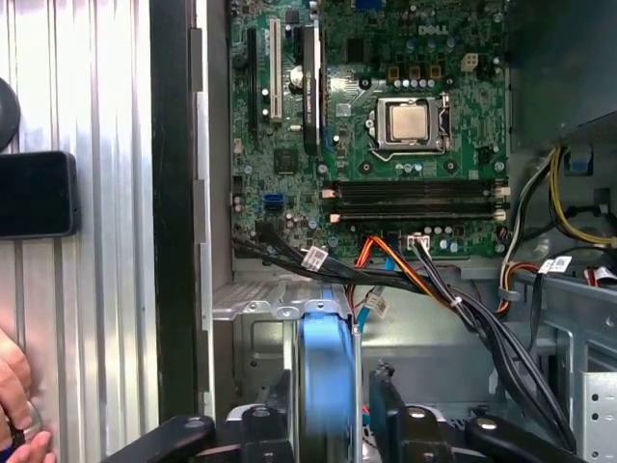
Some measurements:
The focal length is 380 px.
### Is the disk at <327, 385> in excess of 0.1 meters from the lens?
yep

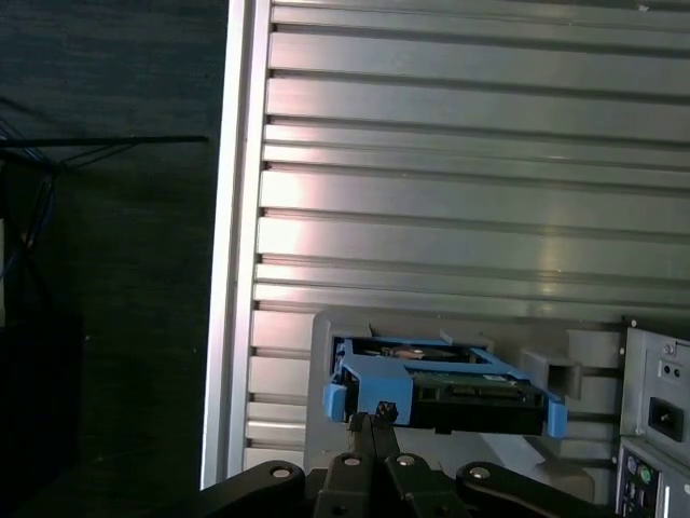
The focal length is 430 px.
### Is the disk at <442, 379> in excess of 0.4 meters from the lens?
nope

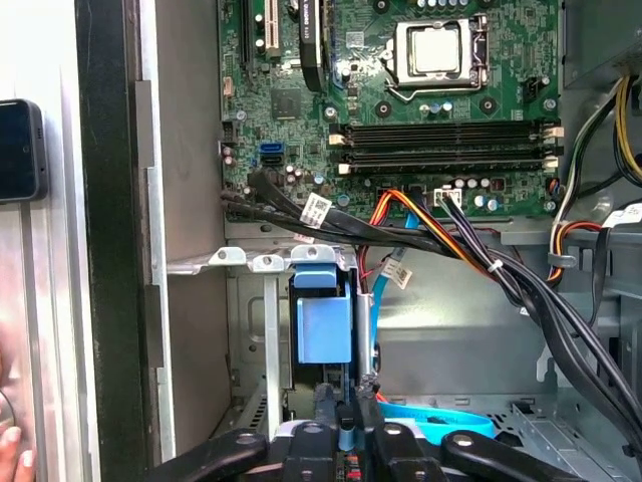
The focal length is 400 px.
### Is the disk at <347, 434> in excess of 0.2 meters from the lens?
nope

